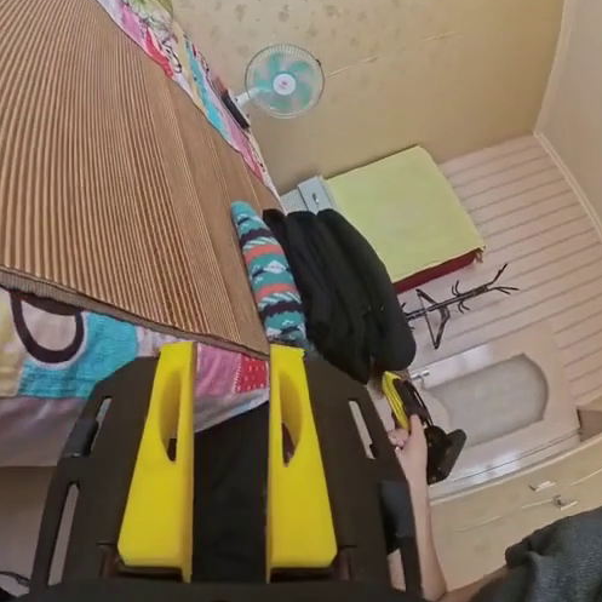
(1) Quick check: how far is the surface at (373, 189) from the surface at (389, 176), in metres?
Solution: Best guess: 0.19 m.
(2) Say the depth of the surface at (485, 104). Answer in metres.
Solution: 2.50 m or so.
(3) Is the separation between the surface at (373, 189) and the camera under 5 m? Write 1 for yes and 0 for no.
Solution: 1
(4) How far is the surface at (468, 400) from me, looking through this camera, in metres?
Solution: 2.62 m from the camera.
(5) Depth check: which is nearer the camera, the surface at (51, 416) or the surface at (418, 225)?
Solution: Going with the surface at (51, 416).
(6) How far into the scene is the surface at (517, 154), counting from the camera, in metres?
Solution: Close to 2.94 m.
(7) From this vantage point, how far off is the surface at (389, 176), in metres?
Solution: About 2.85 m from the camera.
(8) Could you work out the distance between the surface at (485, 104) and the surface at (418, 225), in metres?
Solution: Looks like 1.26 m.
